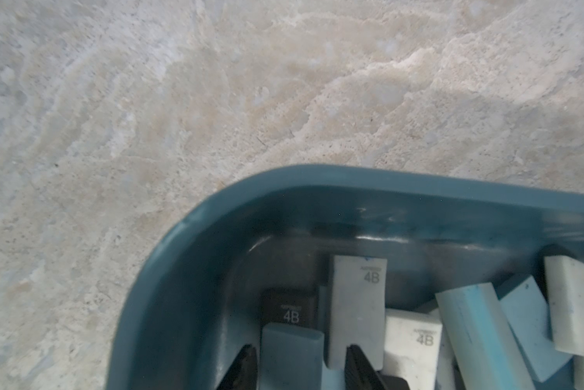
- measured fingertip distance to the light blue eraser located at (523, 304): 12 cm
